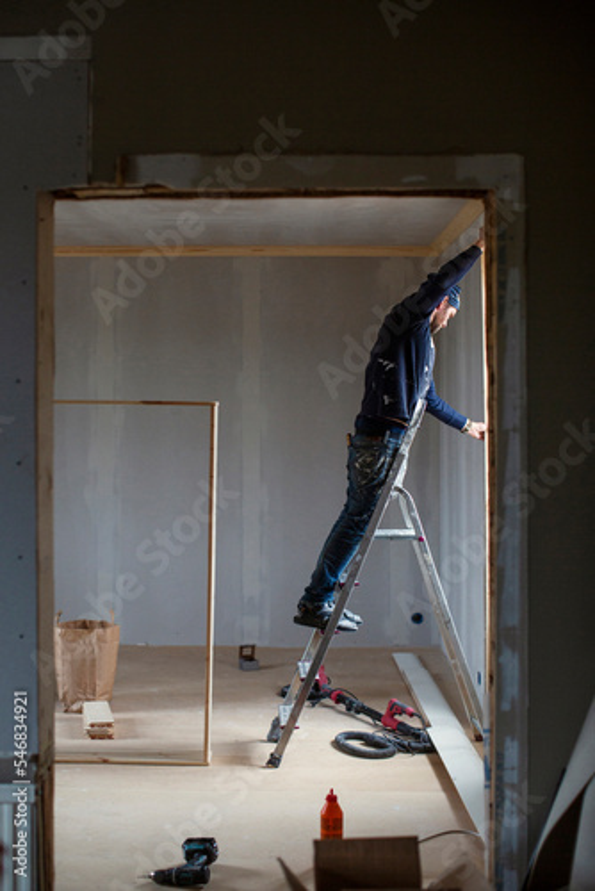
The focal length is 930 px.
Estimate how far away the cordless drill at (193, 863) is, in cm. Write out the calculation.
Opposite edges: (160, 885), (215, 838)
Actual span: about 22.6 cm
Span in the image = sqrt((215 - 160)^2 + (885 - 838)^2) = 72 px
Depth = focal length * actual span / span in the image = 930 * 22.6 / 72 = 291.9 cm
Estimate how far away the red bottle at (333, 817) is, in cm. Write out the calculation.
Opposite edges: (331, 788), (331, 839)
Actual span: about 16.1 cm
Span in the image = 839 - 788 = 51 px
Depth = focal length * actual span / span in the image = 930 * 16.1 / 51 = 293.6 cm
